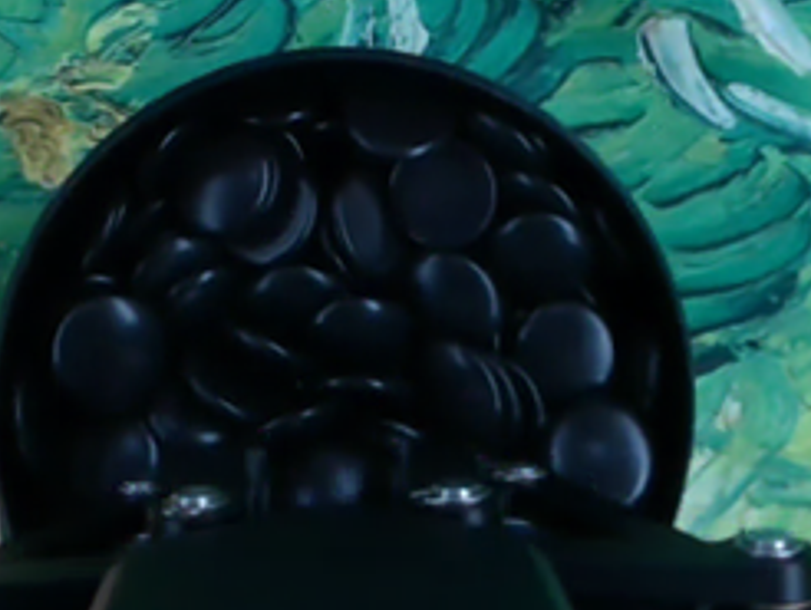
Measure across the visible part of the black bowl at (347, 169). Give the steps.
True size ≈ 12.4 cm
Opposite edges: (7, 297), (670, 280)
Size in the image = √((670 − 7)² + (297 − 280)²) = 663 px
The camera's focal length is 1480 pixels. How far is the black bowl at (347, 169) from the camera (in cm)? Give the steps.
Depth = focal length × true size / size in the image = 1480 × 12.4 / 663 = 27.7 cm
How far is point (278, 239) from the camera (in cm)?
28.4
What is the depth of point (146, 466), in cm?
28.3
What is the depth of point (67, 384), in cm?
27.9
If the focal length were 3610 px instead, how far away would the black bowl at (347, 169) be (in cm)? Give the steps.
Depth = focal length × true size / size in the image = 3610 × 12.4 / 663 = 67.5 cm
